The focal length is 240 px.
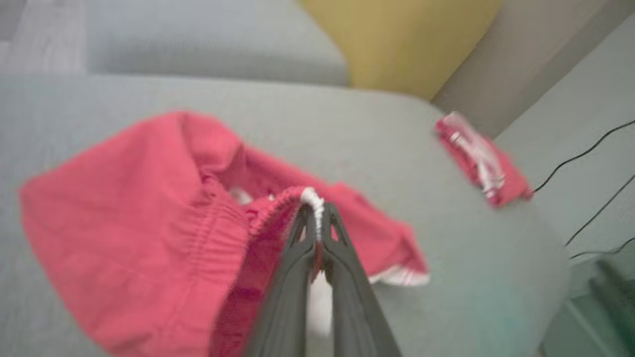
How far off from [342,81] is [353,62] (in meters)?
0.095

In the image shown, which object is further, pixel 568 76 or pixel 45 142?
pixel 568 76

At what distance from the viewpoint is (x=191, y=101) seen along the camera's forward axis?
9.57 inches

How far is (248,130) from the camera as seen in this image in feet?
0.803

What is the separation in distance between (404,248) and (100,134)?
0.255 meters

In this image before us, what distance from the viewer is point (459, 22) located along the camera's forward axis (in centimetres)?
60.5

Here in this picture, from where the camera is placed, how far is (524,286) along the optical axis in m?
0.285

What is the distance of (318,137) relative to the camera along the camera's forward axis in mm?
276

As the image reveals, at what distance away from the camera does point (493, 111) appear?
2.336 feet

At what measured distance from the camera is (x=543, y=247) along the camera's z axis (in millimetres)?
355

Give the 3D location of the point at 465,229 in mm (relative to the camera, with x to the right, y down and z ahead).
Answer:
(183, 50, 295)

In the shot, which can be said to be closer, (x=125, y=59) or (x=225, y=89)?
(x=225, y=89)

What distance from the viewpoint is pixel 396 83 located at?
0.699m

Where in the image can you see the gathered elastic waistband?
(223, 233)

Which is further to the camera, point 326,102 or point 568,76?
point 568,76

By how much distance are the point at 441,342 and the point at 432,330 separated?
0.043ft

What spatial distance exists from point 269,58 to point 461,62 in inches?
24.19

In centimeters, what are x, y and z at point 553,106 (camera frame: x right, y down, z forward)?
(79.9, -28.0, 78.0)
